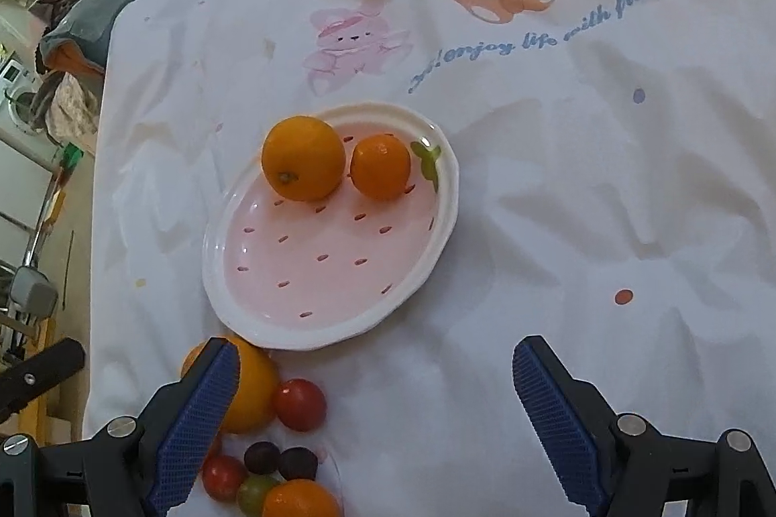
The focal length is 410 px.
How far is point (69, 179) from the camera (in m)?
2.019
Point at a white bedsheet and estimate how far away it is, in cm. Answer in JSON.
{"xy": [714, 145], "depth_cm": 17.8}
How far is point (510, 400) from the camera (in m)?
0.173
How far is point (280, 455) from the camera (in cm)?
21.2
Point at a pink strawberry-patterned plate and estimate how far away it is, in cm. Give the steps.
Position in the image: (293, 275)
Edge pixels: (216, 311), (449, 146)
Span in the image = √((449 - 216)² + (311 - 146)²) = 286 px
True span ≈ 19.1 cm
Distance = focal length × true span / span in the image = 410 × 19.1 / 286 = 27.4 cm
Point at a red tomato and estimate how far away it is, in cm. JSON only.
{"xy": [297, 402], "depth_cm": 21.6}
